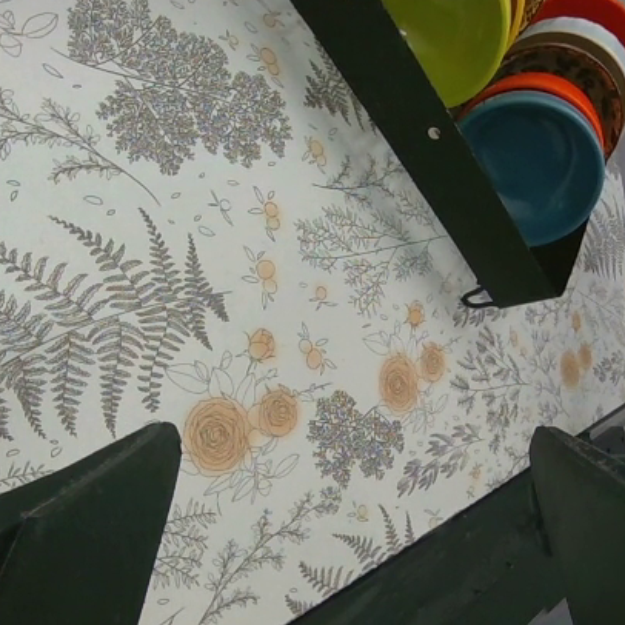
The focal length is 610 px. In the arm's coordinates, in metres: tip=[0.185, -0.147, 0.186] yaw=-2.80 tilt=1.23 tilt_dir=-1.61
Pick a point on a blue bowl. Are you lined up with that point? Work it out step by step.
Blue bowl: pixel (541, 154)
Where the gripper would land, going straight down: (78, 451)
Offset right in the picture ≈ 0.270 m
Offset up in the picture ≈ 0.218 m
Picture right, in the arm's axes = (cos(yaw), sin(yaw)) = (cos(-2.80), sin(-2.80)) = (-0.942, -0.335)
Picture up, in the arm's axes = (-sin(yaw), cos(yaw)) = (0.335, -0.942)
Move = offset right × picture right + offset up × picture up = 0.270 × (-0.942, -0.335) + 0.218 × (0.335, -0.942) = (-0.181, -0.296) m
Target = tip + move = (0.185, -0.147) + (-0.181, -0.296) = (0.004, -0.443) m
Length of the move = √((-0.181)² + (-0.296)²) = 0.347 m
Lined up (within 0.02 m)? 0.347 ≥ 0.02, so no
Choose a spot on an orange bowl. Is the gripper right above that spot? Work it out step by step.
Orange bowl: pixel (561, 88)
Where the gripper would land, going straight down: (78, 451)
Offset right in the picture ≈ 0.245 m
Offset up in the picture ≈ 0.245 m
Picture right, in the arm's axes = (cos(yaw), sin(yaw)) = (cos(-2.80), sin(-2.80)) = (-0.942, -0.335)
Picture up, in the arm's axes = (-sin(yaw), cos(yaw)) = (0.335, -0.942)
Move = offset right × picture right + offset up × picture up = 0.245 × (-0.942, -0.335) + 0.245 × (0.335, -0.942) = (-0.149, -0.313) m
Target = tip + move = (0.185, -0.147) + (-0.149, -0.313) = (0.036, -0.460) m
Length of the move = √((-0.149)² + (-0.313)²) = 0.347 m
Lined up (within 0.02 m)? 0.347 ≥ 0.02, so no
